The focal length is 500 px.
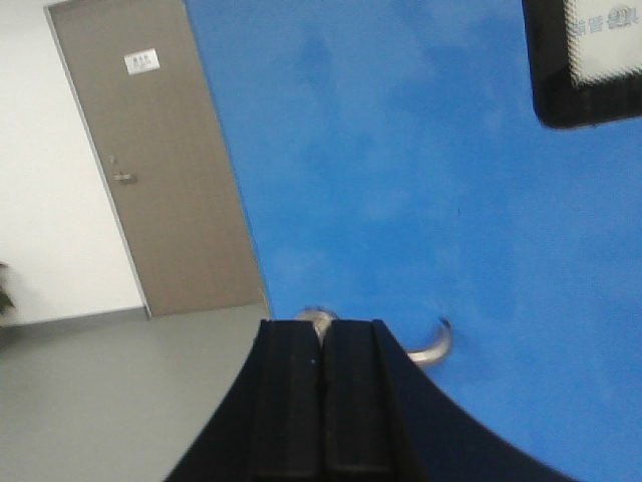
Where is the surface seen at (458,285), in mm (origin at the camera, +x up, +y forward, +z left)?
(-58, 469, -131)

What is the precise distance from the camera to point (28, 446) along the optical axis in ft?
7.535

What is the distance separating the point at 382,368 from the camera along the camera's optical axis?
0.313ft

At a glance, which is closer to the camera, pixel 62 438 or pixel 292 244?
pixel 292 244

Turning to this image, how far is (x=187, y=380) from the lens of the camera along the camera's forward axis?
2.565 meters

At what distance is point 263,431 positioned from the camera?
80mm

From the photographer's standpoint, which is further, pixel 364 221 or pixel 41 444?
pixel 41 444

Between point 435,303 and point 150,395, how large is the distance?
2.367 m

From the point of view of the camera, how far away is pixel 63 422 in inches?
96.05

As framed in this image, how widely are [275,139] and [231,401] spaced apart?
0.403 meters

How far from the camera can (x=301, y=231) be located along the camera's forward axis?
496 millimetres

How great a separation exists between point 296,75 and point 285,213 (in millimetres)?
132

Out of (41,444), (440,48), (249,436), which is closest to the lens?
(249,436)

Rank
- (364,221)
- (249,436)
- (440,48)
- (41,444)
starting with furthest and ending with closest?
(41,444) > (364,221) > (440,48) > (249,436)

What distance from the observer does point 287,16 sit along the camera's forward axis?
1.429ft

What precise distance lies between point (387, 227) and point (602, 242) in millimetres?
181

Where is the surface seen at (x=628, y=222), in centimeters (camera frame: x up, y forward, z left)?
(0.1, 41.1, -25.3)

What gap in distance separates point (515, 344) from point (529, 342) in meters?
0.013

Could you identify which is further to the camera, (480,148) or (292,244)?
(292,244)

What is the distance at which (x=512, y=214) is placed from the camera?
43.7 cm

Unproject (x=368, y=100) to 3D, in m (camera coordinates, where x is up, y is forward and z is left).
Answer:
(0.109, 0.438, -0.043)

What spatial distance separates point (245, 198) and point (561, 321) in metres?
0.319

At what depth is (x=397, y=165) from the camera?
0.451 meters
